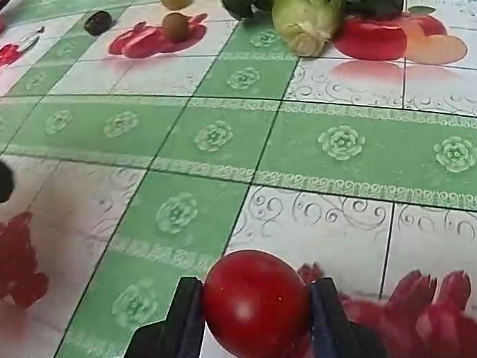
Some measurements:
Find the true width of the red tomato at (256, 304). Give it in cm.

3.0 centimeters.

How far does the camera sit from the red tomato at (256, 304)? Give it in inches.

4.0 inches.

